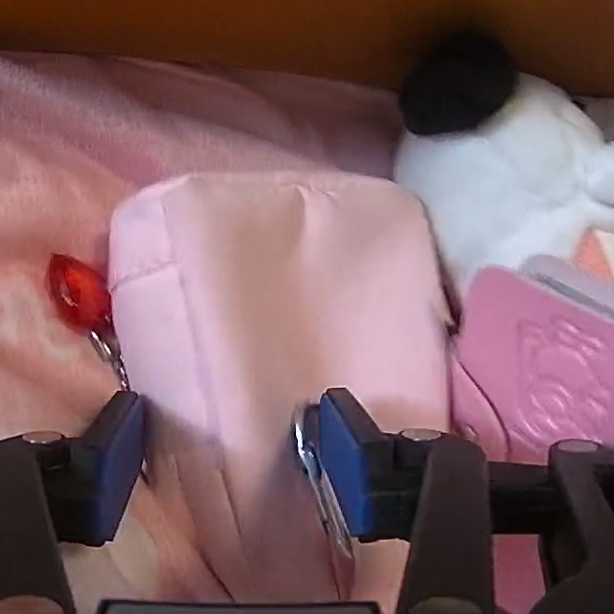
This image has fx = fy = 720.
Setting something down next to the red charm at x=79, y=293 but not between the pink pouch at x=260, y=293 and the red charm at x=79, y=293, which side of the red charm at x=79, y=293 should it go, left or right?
Left
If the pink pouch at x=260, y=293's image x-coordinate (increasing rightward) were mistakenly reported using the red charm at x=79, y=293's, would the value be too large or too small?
Too small
